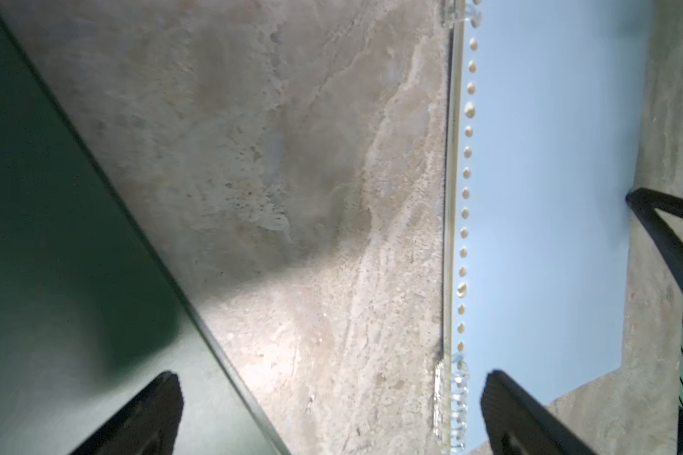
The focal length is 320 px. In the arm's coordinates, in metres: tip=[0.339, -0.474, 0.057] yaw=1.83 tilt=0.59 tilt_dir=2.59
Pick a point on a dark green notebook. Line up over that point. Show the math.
Dark green notebook: pixel (40, 314)
Going straight down, the gripper lands at: (287, 325)
Offset right in the picture: about -0.079 m
Offset up in the picture: about 0.018 m
Picture right, in the arm's axes = (cos(yaw), sin(yaw)) = (cos(1.83), sin(1.83)) = (-0.256, 0.967)
Picture up, in the arm's axes = (-sin(yaw), cos(yaw)) = (-0.967, -0.256)
Move = offset right * picture right + offset up * picture up = -0.079 * (-0.256, 0.967) + 0.018 * (-0.967, -0.256) = (0.003, -0.081) m
Target = tip + move = (0.339, -0.474) + (0.003, -0.081) = (0.342, -0.555) m
Distance to move = sqrt(0.003^2 + (-0.081)^2) = 0.081 m
Lined up already (within 0.02 m)? 0.081 >= 0.02, so no
